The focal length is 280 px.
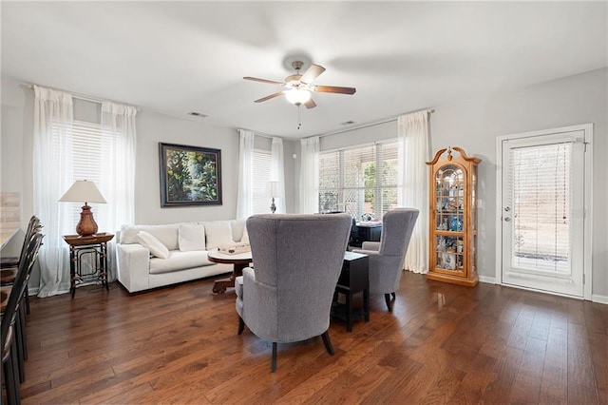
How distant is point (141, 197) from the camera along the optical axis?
4.59m

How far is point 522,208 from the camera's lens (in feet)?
12.5

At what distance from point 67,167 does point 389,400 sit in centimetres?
458

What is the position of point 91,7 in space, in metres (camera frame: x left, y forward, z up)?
(1.61, 2.15, 1.48)

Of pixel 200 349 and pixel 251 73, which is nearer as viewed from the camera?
pixel 200 349

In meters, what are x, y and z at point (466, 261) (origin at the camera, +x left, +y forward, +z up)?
(-2.28, 3.97, -0.83)

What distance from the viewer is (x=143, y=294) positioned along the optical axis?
3666 millimetres

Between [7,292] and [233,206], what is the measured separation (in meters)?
3.90

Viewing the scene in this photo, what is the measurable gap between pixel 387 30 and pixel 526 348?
9.51ft

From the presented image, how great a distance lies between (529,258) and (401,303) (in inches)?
77.8

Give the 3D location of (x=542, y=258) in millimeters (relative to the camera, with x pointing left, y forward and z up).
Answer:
(-3094, 3670, -720)

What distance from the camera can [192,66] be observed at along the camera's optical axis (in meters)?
3.08

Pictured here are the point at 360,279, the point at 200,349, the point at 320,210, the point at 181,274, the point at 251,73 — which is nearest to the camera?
the point at 200,349

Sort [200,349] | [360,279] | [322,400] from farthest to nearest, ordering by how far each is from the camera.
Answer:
1. [360,279]
2. [200,349]
3. [322,400]

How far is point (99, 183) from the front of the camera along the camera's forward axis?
163 inches

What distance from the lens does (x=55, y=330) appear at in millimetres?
2645

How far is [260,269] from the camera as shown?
2014 mm

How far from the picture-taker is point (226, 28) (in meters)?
2.43

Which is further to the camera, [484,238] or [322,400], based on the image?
[484,238]

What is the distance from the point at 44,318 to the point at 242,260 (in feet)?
6.72

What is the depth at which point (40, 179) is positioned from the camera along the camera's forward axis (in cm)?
362

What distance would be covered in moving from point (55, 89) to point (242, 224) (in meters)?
3.30

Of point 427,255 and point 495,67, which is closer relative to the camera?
point 495,67
